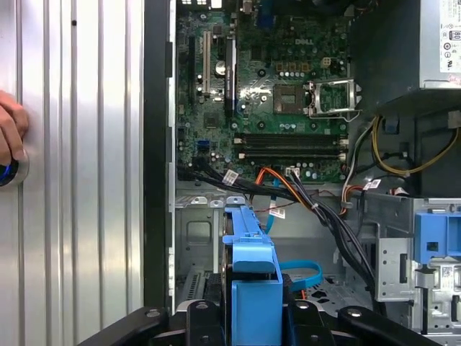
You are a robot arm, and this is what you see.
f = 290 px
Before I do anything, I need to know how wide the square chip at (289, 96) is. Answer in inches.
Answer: The span of the square chip at (289, 96) from edge to edge is 1.6 inches.
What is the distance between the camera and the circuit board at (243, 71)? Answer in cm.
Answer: The range from the camera to the circuit board at (243, 71) is 40.8 centimeters.
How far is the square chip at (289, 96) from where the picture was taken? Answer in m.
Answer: Seen from the camera, the square chip at (289, 96) lies at a depth of 0.409 meters.
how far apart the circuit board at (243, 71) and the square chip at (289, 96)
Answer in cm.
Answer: The direct distance between the circuit board at (243, 71) and the square chip at (289, 96) works out to 7.4 centimeters.
